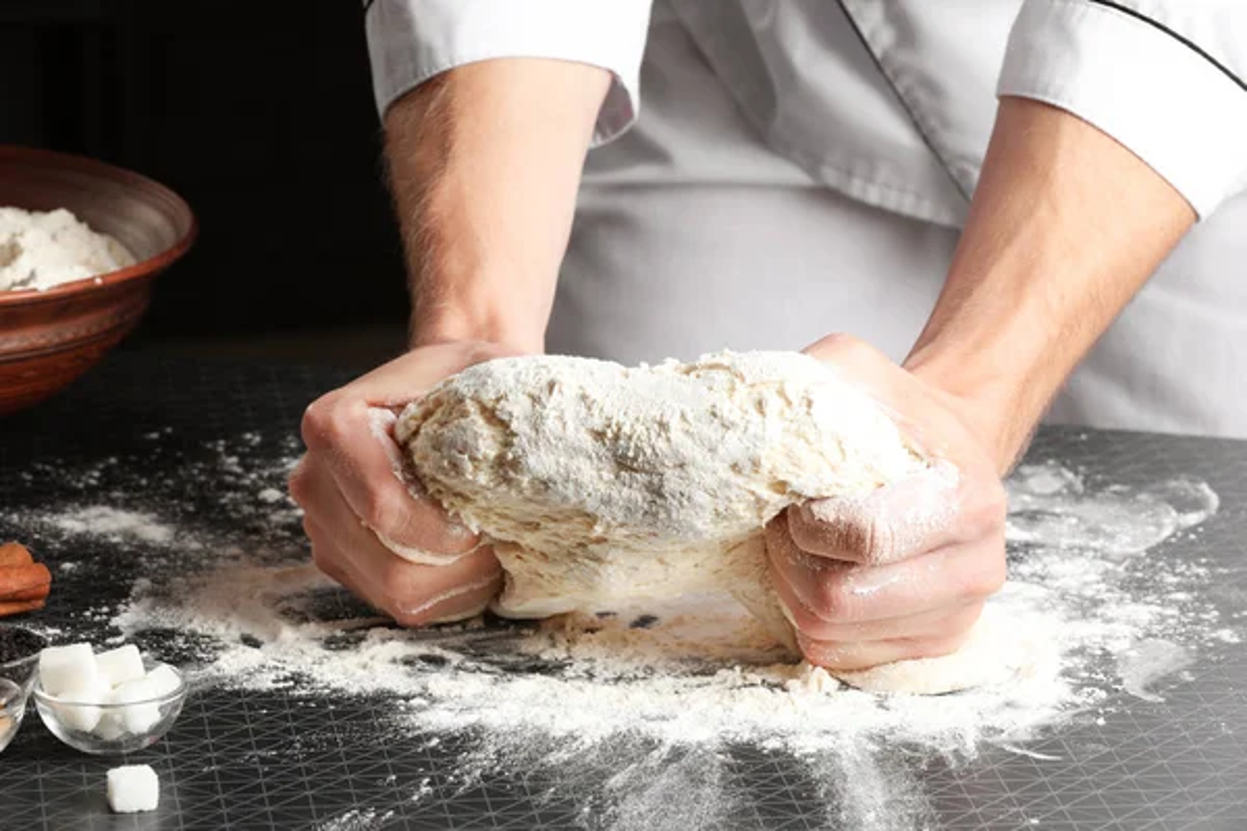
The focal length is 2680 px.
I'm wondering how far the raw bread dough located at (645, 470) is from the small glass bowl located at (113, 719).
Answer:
roughly 0.227 metres
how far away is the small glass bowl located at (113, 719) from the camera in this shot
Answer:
roughly 1.030 metres
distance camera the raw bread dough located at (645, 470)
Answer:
roughly 1.052 metres
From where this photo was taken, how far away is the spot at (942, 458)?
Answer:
roughly 1.103 metres
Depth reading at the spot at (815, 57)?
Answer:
roughly 1.437 metres
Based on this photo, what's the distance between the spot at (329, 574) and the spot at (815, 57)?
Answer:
roughly 0.434 metres
